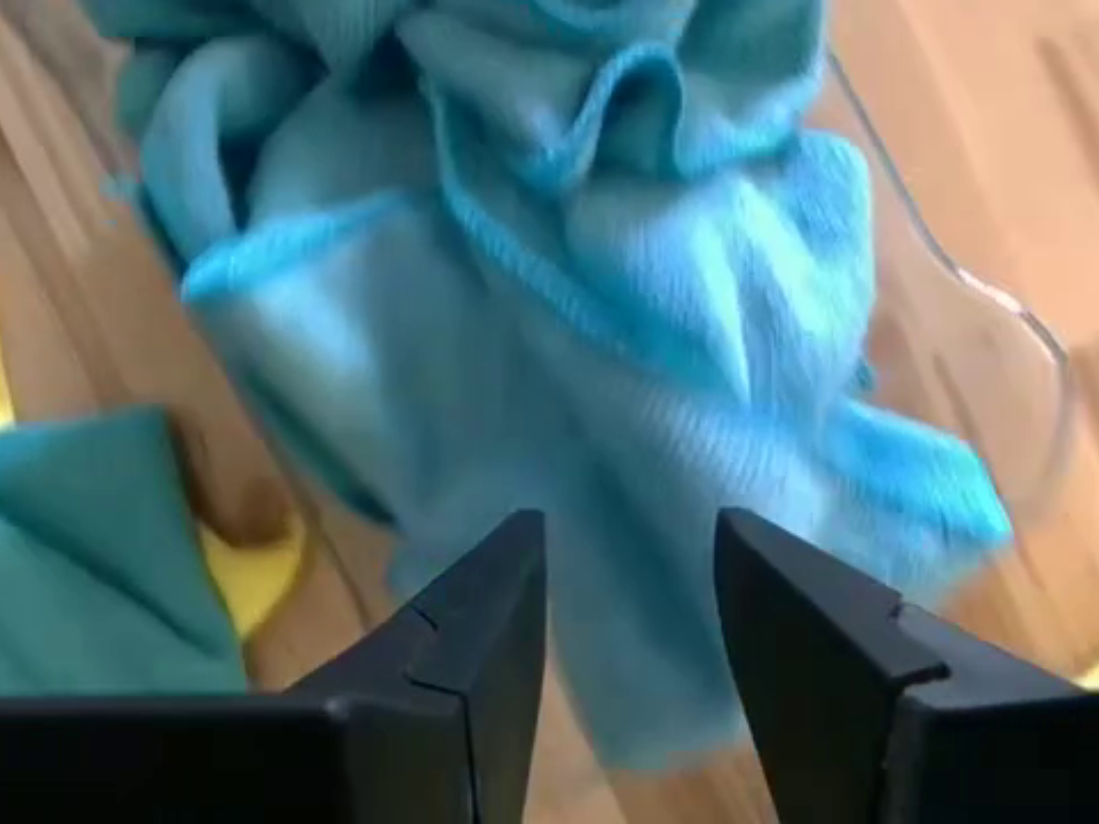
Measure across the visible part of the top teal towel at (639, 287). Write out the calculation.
Actual span ≈ 13.8 cm
Opposite edges: (271, 420), (868, 206)
Span in pixels = √((868 − 271)² + (420 − 206)²) = 634 px
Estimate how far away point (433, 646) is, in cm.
6.6
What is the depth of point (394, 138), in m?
0.16
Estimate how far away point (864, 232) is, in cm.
16.6
